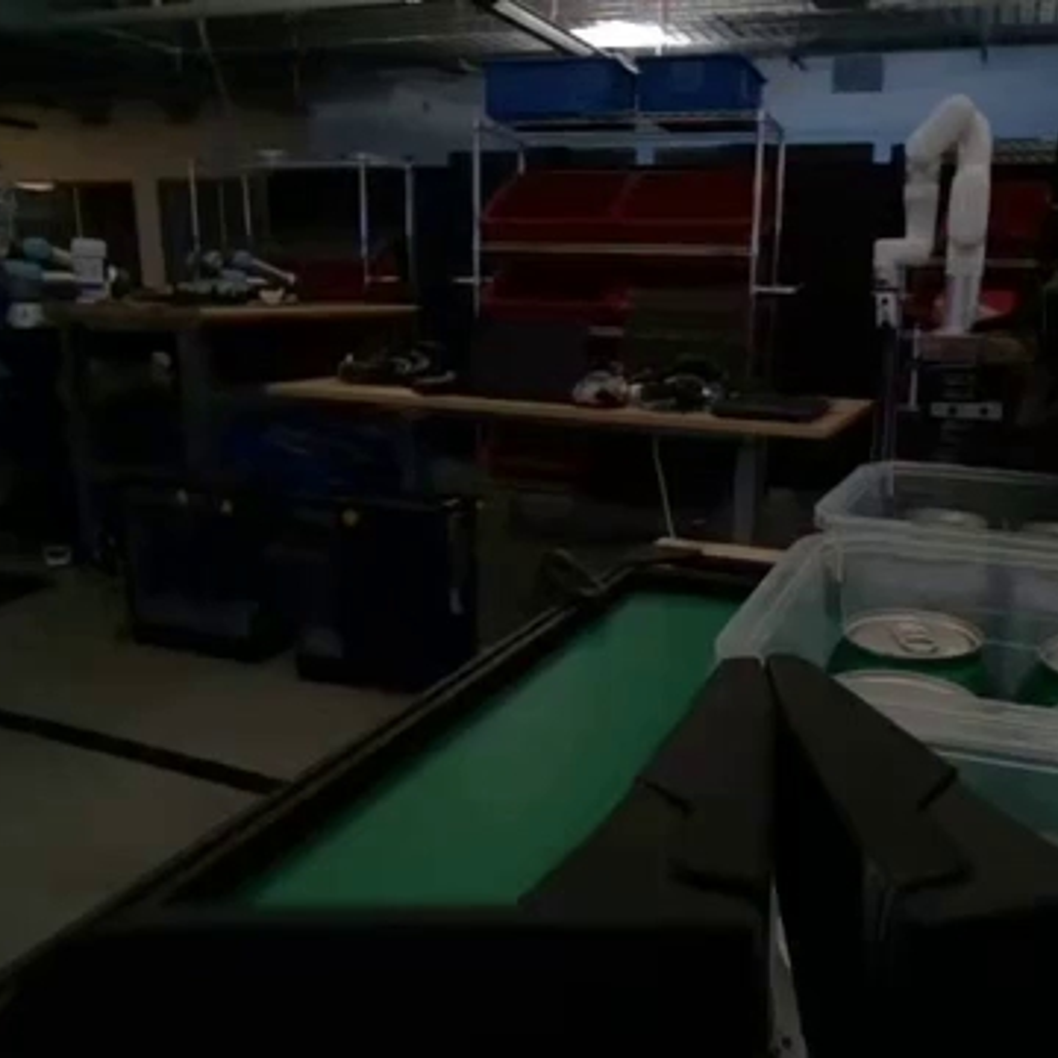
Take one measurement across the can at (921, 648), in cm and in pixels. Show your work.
Actual size ≈ 5.4 cm
Edges: (846, 636), (982, 658)
Size in pixels = √((982 − 846)² + (658 − 636)²) = 138 px
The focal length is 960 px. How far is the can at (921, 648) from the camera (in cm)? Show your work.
Depth = focal length × actual size / size in pixels = 960 × 5.4 / 138 = 37.6 cm
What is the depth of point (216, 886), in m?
0.40
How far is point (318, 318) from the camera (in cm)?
345.8
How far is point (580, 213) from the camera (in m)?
3.59
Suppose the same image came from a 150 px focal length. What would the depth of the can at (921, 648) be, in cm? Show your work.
Depth = focal length × actual size / size in pixels = 150 × 5.4 / 138 = 5.9 cm
